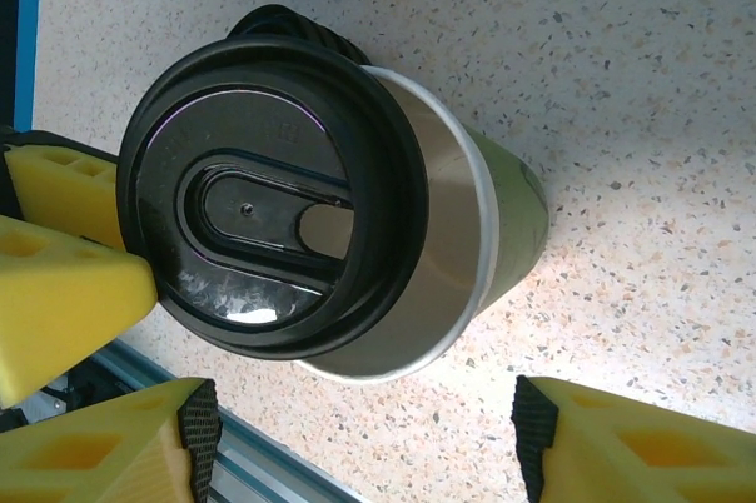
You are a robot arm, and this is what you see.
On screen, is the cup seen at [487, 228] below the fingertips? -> Nope
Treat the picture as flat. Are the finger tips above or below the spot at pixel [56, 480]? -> Above
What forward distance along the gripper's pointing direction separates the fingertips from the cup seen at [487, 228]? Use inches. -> 1.3
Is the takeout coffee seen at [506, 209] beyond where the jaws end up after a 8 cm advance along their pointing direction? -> Nope
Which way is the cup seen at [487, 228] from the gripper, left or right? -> right
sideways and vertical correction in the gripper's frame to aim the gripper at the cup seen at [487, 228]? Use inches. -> 1.1 to the right, 0.8 up
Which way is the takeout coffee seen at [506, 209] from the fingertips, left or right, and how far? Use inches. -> 1.5 to the right
